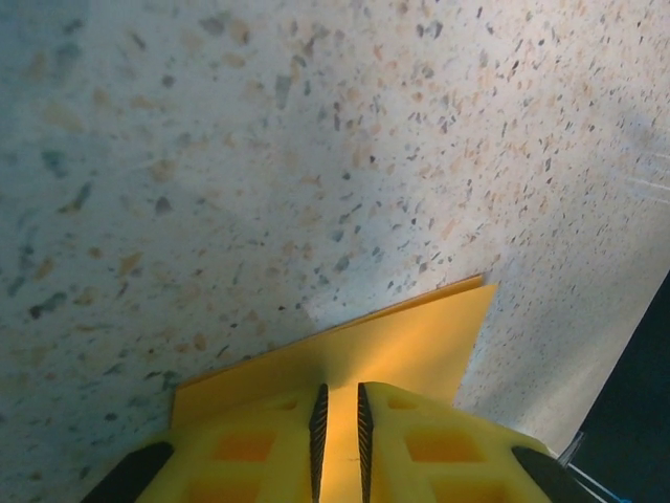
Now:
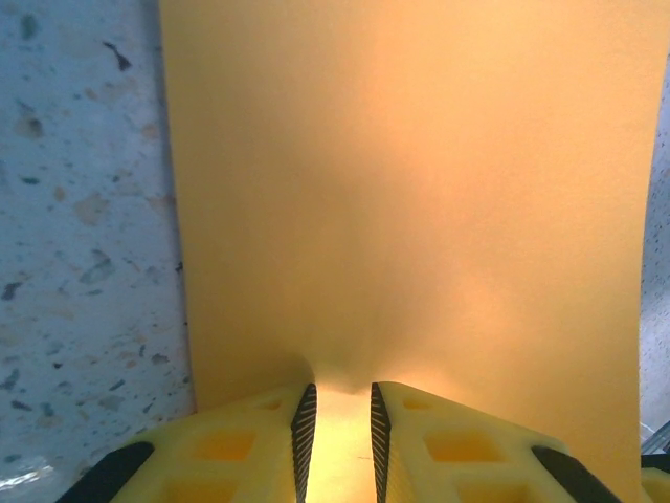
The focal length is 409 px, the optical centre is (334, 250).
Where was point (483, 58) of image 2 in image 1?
[399, 333]
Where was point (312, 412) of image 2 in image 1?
on the gripper
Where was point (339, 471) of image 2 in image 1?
out of view
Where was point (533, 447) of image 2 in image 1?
on the gripper
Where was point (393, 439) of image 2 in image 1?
on the gripper
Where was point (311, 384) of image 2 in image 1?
on the gripper
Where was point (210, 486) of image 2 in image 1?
on the gripper
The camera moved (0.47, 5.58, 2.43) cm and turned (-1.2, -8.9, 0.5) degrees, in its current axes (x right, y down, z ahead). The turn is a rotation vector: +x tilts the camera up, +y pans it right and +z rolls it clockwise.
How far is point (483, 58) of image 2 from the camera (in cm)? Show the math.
In image 1: (399, 333)
Lens distortion: small
Corrected for the turn = (399, 333) rotated by (1.2, 8.9, -0.5) degrees = (467, 326)
Disparity in y = 326 − 58 = 268 px
Pixels from centre = 326 − 250 = 76 px
Depth = (focal length × move down − pixels from centre × move ahead) / disparity = (409 × 5.58 − 76 × 2.43) / 268 = (2282.22 − 184.68) / 268 = 2097.54 / 268 = 7.8 cm
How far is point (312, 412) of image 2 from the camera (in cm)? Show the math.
In image 1: it moves with the camera, so can't triangulate
Depth by eye ≈ 8.7 cm
